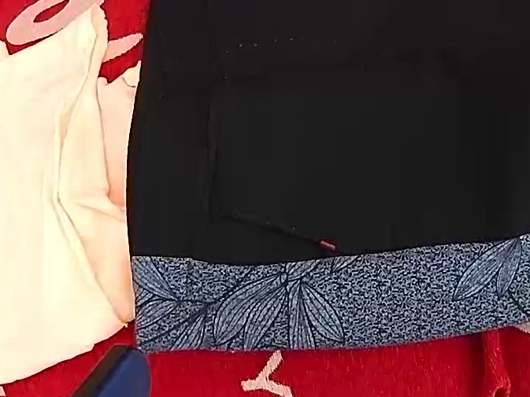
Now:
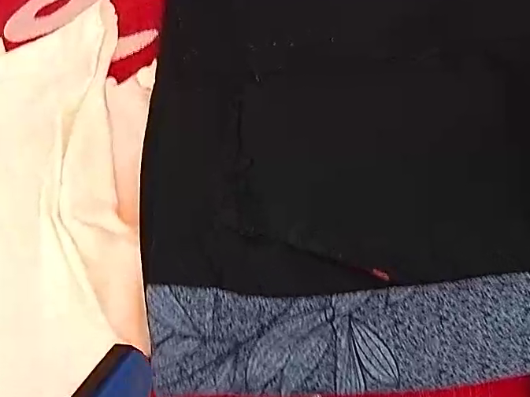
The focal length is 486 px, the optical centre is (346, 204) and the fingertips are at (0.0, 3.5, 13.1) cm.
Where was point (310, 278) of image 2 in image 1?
[270, 250]
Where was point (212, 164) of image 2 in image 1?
[186, 153]
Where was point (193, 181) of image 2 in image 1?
[170, 168]
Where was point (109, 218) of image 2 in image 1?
[101, 201]
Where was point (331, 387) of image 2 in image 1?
[286, 343]
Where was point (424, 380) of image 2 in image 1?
[366, 337]
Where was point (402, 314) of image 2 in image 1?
[345, 279]
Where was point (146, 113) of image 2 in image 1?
[131, 110]
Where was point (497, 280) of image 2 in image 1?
[430, 250]
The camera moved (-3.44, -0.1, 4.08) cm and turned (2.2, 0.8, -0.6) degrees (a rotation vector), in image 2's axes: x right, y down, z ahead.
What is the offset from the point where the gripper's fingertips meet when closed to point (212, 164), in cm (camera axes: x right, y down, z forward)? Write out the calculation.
In image 1: (186, 153)
Lens distortion: too large to triangulate
Estimated depth ≈ 27.0 cm
Right of the camera ≈ -7.7 cm
Down from the camera ≈ -2.3 cm
Offset = (right, down, depth) − fingertips = (-7.7, -2.3, 27.0) − (0.0, 3.5, 13.1) = (-7.7, -5.8, 13.9) cm
Would closing now pinch that exact spot? no
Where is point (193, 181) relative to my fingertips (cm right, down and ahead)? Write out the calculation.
In image 1: (170, 168)
Lens distortion: too large to triangulate
Estimated depth ≈ 26.8 cm
Right of the camera ≈ -8.8 cm
Down from the camera ≈ -1.3 cm
Offset = (right, down, depth) − fingertips = (-8.8, -1.3, 26.8) − (0.0, 3.5, 13.1) = (-8.8, -4.8, 13.7) cm
Would closing now pinch that exact spot? no
